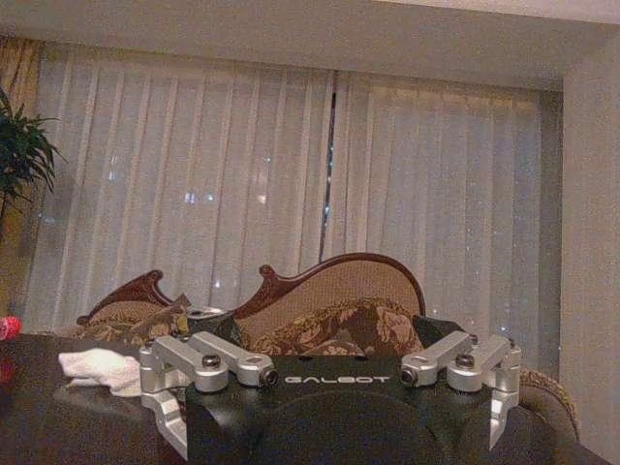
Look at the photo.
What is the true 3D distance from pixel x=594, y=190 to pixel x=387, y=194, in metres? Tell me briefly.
About 1.16 m, straight-line.
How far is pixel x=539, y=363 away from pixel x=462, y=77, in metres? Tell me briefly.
Somewhere around 1.97 m.
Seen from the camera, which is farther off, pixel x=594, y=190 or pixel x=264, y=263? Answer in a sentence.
Pixel x=264, y=263 is farther.
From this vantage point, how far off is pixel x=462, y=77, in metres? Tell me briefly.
2.50 m.
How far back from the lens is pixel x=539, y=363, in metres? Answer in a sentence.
Pixel x=539, y=363 sits about 2.50 m away.
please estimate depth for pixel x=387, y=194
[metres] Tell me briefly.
About 2.64 m from the camera.
